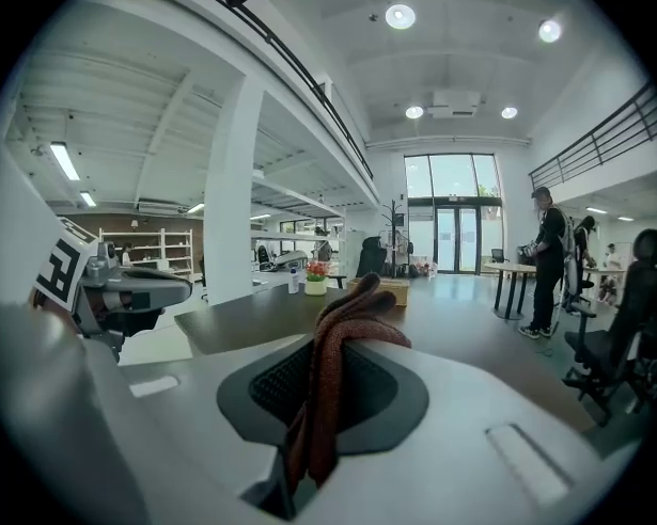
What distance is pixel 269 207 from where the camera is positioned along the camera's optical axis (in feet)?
6.549

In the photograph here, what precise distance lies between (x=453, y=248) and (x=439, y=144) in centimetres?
358.5

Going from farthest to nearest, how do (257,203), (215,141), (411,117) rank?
(411,117) → (257,203) → (215,141)

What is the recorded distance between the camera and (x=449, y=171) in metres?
4.161

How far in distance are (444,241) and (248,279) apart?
18.878ft

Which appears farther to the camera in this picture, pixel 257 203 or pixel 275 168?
pixel 275 168

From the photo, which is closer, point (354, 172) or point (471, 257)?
point (354, 172)

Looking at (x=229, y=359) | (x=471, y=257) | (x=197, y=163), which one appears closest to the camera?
(x=229, y=359)

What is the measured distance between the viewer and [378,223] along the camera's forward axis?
17.029ft

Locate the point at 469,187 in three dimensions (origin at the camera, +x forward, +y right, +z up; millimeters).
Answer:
(3950, 4651, 2441)

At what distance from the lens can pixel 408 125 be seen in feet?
13.371

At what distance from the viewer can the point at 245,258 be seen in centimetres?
101.6

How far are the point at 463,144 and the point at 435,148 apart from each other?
1022 millimetres

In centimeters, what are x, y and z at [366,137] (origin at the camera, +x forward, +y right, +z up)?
(458.8, 132.3, 432.6)

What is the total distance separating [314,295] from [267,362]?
33.42 inches

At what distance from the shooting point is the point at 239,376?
0.176 ft

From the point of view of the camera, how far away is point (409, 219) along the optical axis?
4973 millimetres

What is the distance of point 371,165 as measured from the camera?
5.095 m

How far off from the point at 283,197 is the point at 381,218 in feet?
13.812

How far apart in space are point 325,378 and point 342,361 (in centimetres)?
1.6

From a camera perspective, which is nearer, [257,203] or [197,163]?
[257,203]

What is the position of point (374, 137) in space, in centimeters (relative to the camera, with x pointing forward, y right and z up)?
(466.6, 162.2, 443.2)

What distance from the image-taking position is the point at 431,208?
183.14 inches
